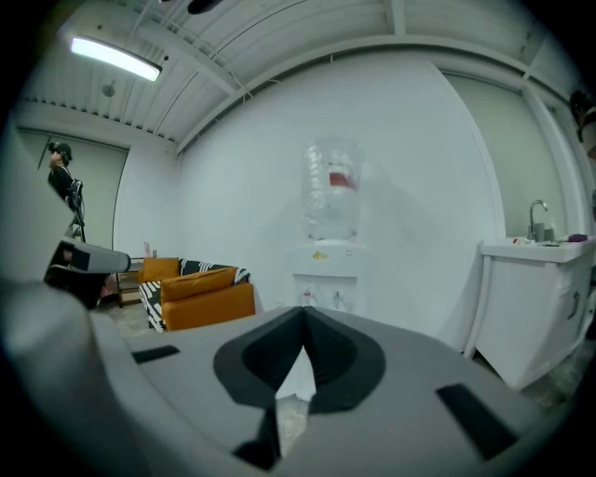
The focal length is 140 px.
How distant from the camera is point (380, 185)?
2.380ft

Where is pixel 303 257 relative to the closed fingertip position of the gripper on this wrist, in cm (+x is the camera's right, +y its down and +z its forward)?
(1.4, 2.1, 41.0)

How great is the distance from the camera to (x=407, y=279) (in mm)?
648

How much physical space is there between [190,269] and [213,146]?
172.6 centimetres

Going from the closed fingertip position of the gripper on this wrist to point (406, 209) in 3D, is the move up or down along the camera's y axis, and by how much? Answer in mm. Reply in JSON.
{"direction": "up", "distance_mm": 209}

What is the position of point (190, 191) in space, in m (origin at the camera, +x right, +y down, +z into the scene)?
(-1.770, -0.737, 1.853)

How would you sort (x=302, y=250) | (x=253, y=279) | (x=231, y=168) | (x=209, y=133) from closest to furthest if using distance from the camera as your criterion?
(x=302, y=250) → (x=253, y=279) → (x=231, y=168) → (x=209, y=133)

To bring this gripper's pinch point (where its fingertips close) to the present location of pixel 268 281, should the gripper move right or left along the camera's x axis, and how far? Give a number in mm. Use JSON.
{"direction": "left", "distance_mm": 248}

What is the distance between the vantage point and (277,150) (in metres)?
1.06

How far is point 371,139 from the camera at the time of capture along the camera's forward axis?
2.428 ft

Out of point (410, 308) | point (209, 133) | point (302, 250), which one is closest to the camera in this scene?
point (302, 250)

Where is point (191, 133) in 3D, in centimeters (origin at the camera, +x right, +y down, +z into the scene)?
(-199.1, -188.5, 181.4)

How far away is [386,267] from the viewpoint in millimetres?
703

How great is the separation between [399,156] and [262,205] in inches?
40.53

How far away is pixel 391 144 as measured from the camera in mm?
685

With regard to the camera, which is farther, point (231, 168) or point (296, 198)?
point (231, 168)

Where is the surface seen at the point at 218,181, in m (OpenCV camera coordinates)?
(-0.970, -0.661, 1.448)

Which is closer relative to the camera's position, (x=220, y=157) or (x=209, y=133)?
(x=220, y=157)

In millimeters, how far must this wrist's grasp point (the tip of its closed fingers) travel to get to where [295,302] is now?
490

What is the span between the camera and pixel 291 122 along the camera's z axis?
1020mm

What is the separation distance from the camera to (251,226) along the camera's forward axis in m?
1.16

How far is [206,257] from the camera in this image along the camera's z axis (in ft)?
4.94

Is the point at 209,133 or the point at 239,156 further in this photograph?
the point at 209,133

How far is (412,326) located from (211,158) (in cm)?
264.6

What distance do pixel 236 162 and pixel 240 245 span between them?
88.6 centimetres

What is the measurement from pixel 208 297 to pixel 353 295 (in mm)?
855

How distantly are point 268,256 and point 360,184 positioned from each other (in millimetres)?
817
